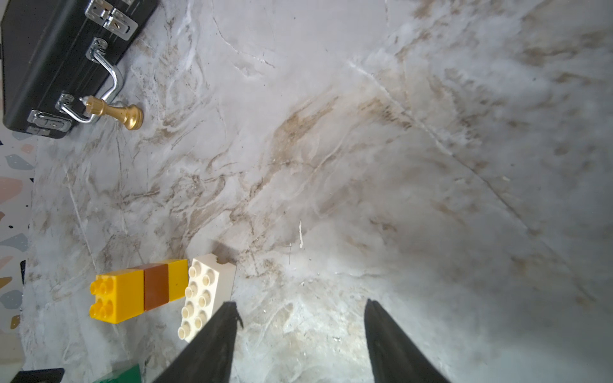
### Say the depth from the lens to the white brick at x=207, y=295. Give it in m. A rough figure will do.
Roughly 0.17m from the viewpoint.

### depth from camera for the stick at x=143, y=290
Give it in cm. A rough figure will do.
Roughly 17cm from the viewpoint.

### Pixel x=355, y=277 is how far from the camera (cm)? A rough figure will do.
It's about 14cm away.

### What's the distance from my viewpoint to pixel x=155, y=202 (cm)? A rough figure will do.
Roughly 24cm from the viewpoint.

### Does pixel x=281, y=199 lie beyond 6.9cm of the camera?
Yes.

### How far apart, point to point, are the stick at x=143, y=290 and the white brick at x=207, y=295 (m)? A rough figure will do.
Approximately 0.06m.

